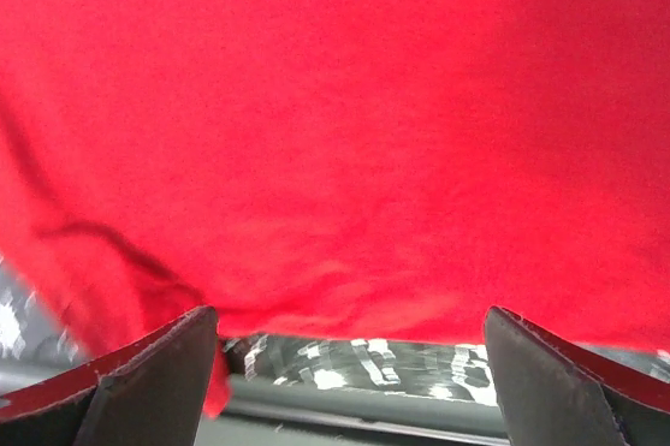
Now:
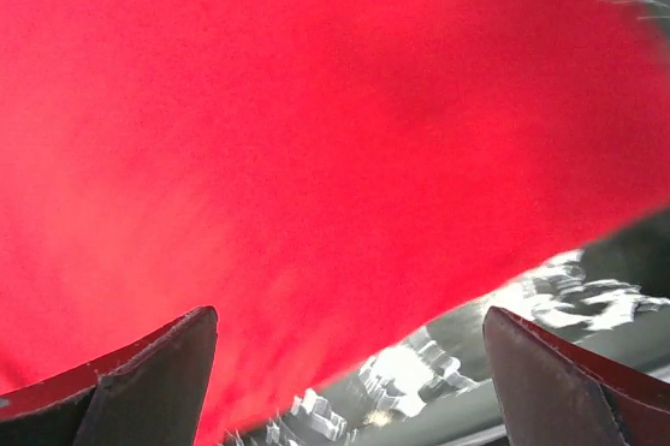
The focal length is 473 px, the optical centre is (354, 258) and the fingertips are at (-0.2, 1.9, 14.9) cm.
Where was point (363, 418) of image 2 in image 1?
[420, 385]
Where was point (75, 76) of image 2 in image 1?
out of view
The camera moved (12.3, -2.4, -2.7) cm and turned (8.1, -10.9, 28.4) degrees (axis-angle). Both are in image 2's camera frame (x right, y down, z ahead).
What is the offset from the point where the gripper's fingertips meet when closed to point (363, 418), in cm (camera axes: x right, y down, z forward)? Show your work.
In image 1: (420, 385)
Lens distortion: small
With the camera's turn undone = (420, 385) rotated by (-8.1, 10.9, -28.4) degrees = (594, 391)
Shift in x = 594 - 363 = 231 px
Pixels from centre = 594 - 354 = 240 px
Depth = (focal length * move right - pixels from centre * move ahead) / shift = (473 * 12.3 - 240 * (-2.7)) / 231 = (5817.9 - (-648)) / 231 = 6465.9 / 231 = 28.0 cm
Right of the camera = (x - centre x) * depth / focal length = (363 - 354) * 28.0 / 473 = 0.5 cm
Down from the camera = (y - centre y) * depth / focal length = (418 - 258) * 28.0 / 473 = 9.5 cm
Offset = (right, down, depth) - fingertips = (0.5, 9.5, 28.0) - (-0.2, 1.9, 14.9) = (0.7, 7.6, 13.1) cm
Between the fingers? no
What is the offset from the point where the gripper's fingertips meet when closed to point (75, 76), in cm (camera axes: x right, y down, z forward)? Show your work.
In image 1: out of view, so can't triangulate
Depth by eye ~ 23.7 cm
Right of the camera ~ -14.2 cm
Down from the camera ~ -9.3 cm
Offset = (right, down, depth) - fingertips = (-14.2, -9.3, 23.7) - (-0.2, 1.9, 14.9) = (-14.0, -11.2, 8.8) cm
Between the fingers? no
